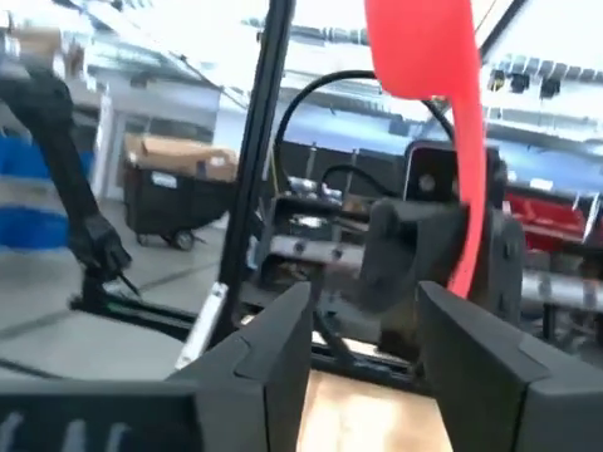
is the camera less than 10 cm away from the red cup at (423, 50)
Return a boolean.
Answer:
false
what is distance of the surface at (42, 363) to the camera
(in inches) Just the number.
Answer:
89.5
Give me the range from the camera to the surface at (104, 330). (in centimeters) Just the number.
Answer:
282.7
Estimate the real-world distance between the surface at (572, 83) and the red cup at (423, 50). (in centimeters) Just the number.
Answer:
497.5
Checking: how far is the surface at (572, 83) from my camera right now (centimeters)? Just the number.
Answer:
402.1
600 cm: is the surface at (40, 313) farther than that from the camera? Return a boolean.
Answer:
false
